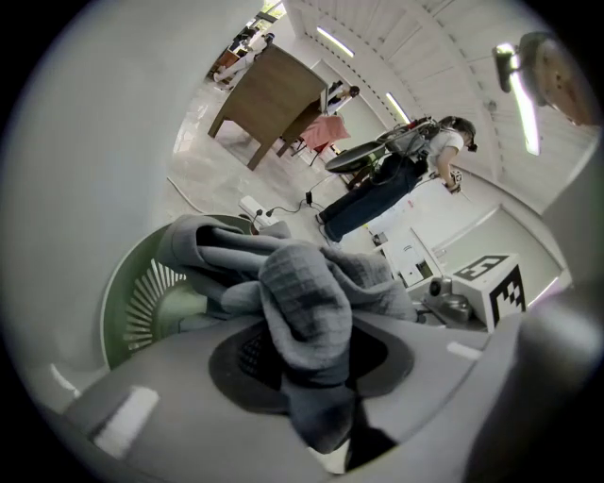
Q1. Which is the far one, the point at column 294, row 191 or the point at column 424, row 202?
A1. point at column 424, row 202

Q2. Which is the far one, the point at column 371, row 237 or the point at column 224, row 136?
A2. point at column 371, row 237

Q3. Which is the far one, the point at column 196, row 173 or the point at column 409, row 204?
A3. point at column 409, row 204

